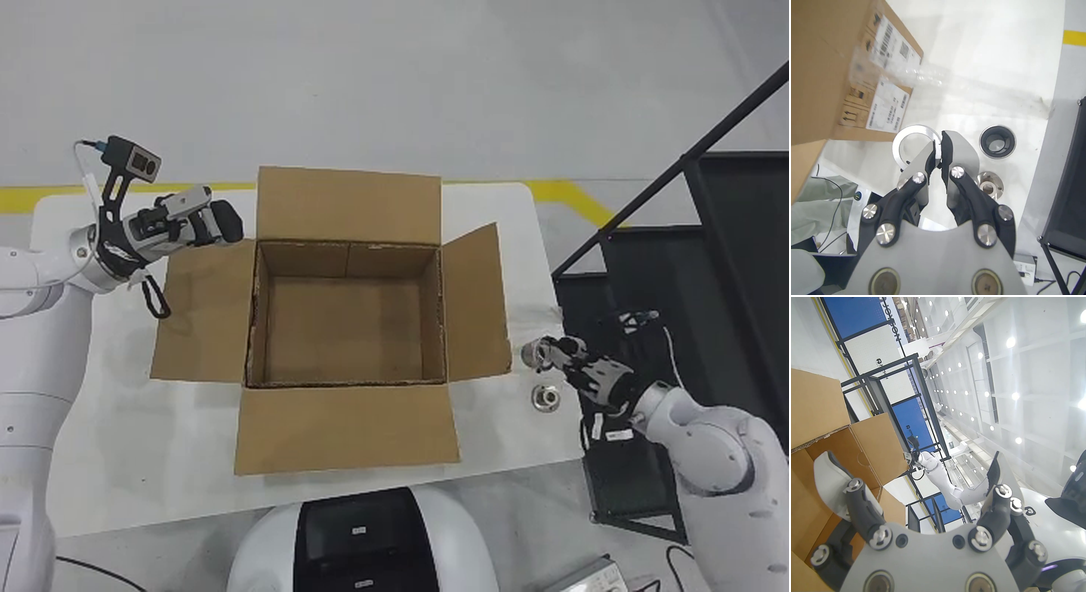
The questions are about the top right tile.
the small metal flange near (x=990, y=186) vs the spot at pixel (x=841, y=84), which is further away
small metal flange near (x=990, y=186)
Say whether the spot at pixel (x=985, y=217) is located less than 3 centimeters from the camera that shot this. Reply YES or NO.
NO
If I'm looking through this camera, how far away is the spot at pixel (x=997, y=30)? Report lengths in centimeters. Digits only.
25.3
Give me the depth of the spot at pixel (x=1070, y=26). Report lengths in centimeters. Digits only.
64.0
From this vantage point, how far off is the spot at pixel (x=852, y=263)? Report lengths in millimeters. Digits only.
547
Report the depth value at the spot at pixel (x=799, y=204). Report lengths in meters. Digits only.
0.598
